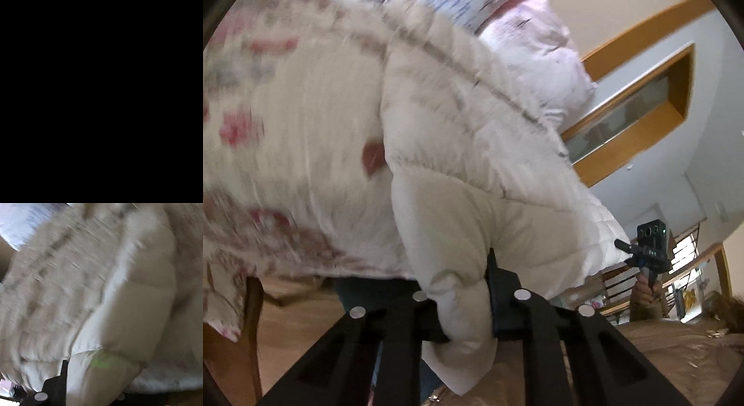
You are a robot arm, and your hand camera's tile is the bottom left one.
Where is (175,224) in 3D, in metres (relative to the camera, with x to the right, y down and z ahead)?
(0.101, -0.110, 0.186)

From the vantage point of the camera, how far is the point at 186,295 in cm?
13.7

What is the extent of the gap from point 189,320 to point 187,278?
45 millimetres

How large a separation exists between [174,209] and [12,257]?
3.565 ft

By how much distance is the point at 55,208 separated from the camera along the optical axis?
0.534 m

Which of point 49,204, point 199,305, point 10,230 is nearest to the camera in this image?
point 199,305

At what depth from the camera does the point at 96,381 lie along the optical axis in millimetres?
72

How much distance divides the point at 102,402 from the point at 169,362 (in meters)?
0.075

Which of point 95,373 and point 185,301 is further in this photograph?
point 185,301

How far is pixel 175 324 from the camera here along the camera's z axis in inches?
5.12

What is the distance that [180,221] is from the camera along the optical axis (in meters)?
0.182

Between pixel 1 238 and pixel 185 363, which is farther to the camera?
pixel 1 238

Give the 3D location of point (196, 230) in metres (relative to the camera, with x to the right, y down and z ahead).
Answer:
(0.117, -0.092, 0.161)

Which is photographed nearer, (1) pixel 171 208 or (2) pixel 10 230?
(1) pixel 171 208

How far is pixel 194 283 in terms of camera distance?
137 millimetres

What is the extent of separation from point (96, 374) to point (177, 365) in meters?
0.075

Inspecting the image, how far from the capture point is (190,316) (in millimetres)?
126

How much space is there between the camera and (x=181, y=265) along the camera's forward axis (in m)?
0.154

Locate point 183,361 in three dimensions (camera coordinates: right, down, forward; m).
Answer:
(0.066, 0.041, 0.112)

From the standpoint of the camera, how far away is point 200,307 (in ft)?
0.405

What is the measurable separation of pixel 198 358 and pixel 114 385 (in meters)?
0.075

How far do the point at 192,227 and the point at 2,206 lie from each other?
28.42 inches

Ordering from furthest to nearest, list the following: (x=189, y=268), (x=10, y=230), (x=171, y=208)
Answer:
(x=10, y=230) → (x=171, y=208) → (x=189, y=268)
